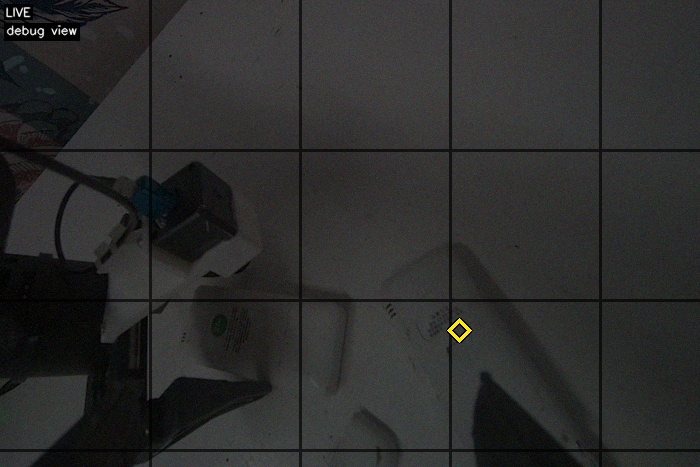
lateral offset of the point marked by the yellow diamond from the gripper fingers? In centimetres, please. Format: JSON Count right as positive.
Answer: {"right_cm": 8.5}
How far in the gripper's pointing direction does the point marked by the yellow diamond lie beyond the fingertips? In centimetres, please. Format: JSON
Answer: {"estimate_cm": 8.8}
